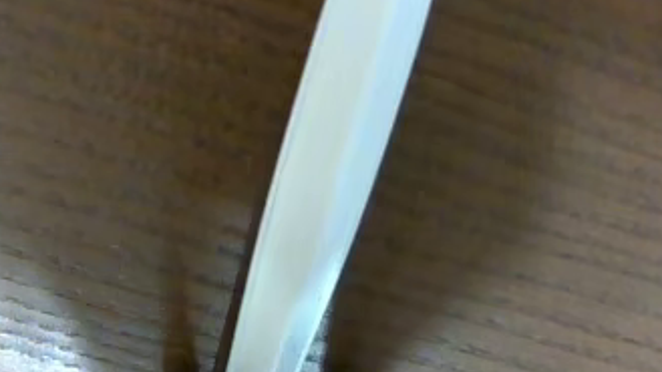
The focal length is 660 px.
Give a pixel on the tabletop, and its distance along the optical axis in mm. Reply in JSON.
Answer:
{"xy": [650, 226], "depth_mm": 88}

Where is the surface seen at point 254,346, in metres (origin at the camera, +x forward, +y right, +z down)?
(0.086, -0.010, 0.021)

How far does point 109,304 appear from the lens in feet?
0.275

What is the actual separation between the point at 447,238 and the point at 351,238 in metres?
0.012

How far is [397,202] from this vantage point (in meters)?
0.082

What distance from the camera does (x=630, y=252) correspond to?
8.9 cm

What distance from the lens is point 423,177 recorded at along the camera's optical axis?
81 mm

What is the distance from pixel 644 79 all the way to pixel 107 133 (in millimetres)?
62

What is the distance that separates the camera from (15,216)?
77mm

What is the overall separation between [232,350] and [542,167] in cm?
4.6

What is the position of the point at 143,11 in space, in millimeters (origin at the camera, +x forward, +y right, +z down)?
(68, -20, -19)

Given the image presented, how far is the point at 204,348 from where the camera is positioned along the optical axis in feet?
0.290

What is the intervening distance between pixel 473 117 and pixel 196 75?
3.2 centimetres

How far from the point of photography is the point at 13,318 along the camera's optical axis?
0.083 meters

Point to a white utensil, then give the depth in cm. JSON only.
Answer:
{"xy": [333, 145], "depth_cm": 7.5}

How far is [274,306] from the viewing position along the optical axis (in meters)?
0.084
